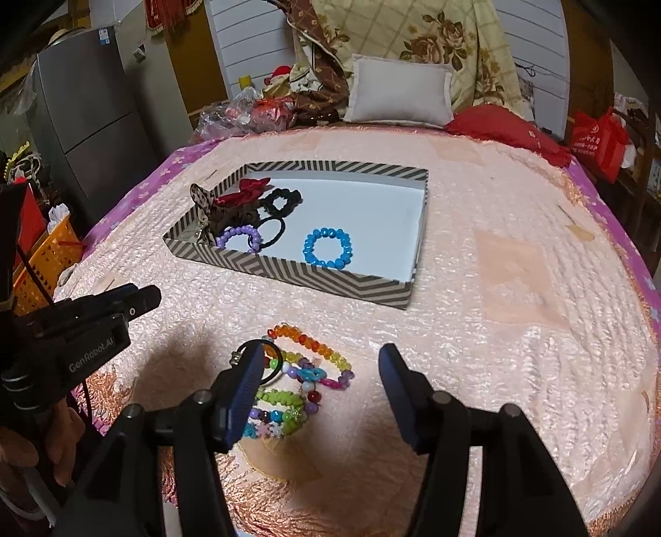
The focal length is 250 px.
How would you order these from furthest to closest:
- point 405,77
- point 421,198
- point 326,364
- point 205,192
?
point 405,77, point 205,192, point 421,198, point 326,364

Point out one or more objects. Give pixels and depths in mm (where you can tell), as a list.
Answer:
- striped box (289,271): 238 mm
- purple bead bracelet (239,237)
- blue bead bracelet (328,248)

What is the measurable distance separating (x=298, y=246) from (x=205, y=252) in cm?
11.1

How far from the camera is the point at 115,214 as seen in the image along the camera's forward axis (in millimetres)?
567

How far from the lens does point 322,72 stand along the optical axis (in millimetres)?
740

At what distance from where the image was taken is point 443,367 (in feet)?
0.572

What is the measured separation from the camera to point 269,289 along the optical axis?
25.8 cm

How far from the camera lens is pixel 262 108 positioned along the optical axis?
32.89 inches

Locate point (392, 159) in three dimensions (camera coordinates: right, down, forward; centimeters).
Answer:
(14.2, -23.9, 43.7)

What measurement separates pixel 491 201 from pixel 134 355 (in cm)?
52.5

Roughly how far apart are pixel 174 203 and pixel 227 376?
1.693ft

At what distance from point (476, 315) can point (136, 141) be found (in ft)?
5.590

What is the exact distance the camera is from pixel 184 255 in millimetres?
312

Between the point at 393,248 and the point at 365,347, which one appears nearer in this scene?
the point at 365,347

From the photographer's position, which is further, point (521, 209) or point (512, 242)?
point (521, 209)

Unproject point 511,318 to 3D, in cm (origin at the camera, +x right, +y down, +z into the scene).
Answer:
(18.2, 3.4, 18.7)

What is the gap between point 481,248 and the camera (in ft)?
0.817

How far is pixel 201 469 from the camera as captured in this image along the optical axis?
0.150 feet
